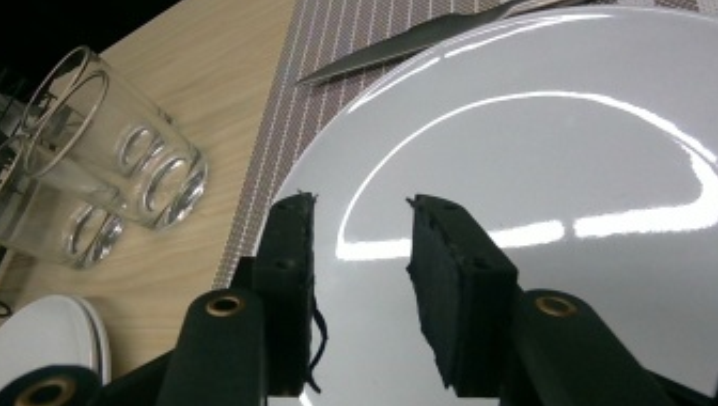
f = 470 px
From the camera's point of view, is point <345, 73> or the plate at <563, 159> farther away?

It would be point <345, 73>.

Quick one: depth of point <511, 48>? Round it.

Close to 19 cm.

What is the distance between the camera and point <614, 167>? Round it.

Maybe 16 cm.

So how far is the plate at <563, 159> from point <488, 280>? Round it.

approx 11 cm

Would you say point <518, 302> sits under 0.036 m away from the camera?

no

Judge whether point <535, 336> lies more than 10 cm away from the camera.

no

